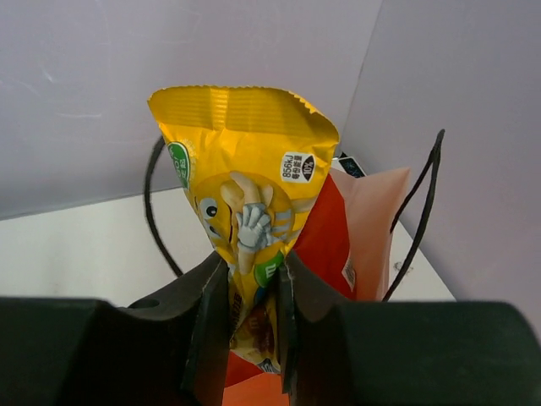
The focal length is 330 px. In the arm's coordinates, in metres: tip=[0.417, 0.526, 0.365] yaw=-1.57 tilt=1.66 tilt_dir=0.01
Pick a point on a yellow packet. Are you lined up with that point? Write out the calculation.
Yellow packet: at (245, 220)
Where the gripper would land, going straight down: below the image
Offset right in the image: about -0.005 m
Offset up in the image: about -0.026 m (measured parallel to the ground, though from here the point appears above the landing spot)
Image right, in the arm's axes = (cos(yaw), sin(yaw)) = (cos(-1.57), sin(-1.57)) = (0.001, -1.000)
Image up, in the arm's axes = (-sin(yaw), cos(yaw)) = (1.000, 0.001)
Move = offset right * image right + offset up * image up = -0.005 * (0.001, -1.000) + (-0.026) * (1.000, 0.001) = (-0.026, 0.005) m
New position = tip + move = (0.417, 0.526) + (-0.026, 0.005) = (0.391, 0.531) m
Distance to move = sqrt((-0.026)^2 + 0.005^2) = 0.026 m
Lined up (within 0.02 m)? 0.026 >= 0.02, so no
